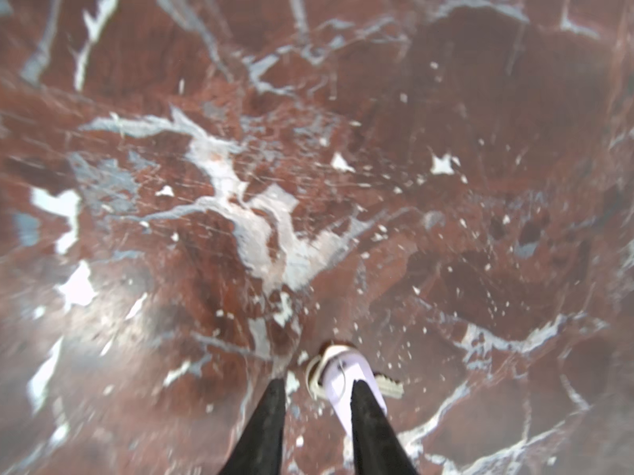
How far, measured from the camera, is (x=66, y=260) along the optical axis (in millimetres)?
79

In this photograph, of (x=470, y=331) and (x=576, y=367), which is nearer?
(x=470, y=331)

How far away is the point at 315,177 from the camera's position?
10.1 cm

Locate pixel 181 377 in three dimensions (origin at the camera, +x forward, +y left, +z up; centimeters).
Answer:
(9.7, 5.0, -4.8)

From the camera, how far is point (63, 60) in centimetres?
7.1

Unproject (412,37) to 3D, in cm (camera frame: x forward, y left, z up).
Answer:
(10.4, -3.7, 7.2)

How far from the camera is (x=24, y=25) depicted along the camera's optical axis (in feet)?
0.222

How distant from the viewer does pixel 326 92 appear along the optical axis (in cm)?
9.7

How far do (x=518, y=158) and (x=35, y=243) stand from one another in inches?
7.72

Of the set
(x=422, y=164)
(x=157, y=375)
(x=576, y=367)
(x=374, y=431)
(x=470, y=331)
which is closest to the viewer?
(x=374, y=431)

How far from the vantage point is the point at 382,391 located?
0.429 feet

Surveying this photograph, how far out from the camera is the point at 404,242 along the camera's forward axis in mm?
121

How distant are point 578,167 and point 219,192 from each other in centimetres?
19.3

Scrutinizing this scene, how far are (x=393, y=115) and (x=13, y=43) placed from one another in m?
0.114

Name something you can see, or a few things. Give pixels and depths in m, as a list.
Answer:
- table (232, 206): 0.092 m
- keys (341, 372): 0.118 m

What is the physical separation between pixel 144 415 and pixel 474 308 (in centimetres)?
15.7

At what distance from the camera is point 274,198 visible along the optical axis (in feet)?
0.318

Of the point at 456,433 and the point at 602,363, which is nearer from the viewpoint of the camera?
the point at 456,433
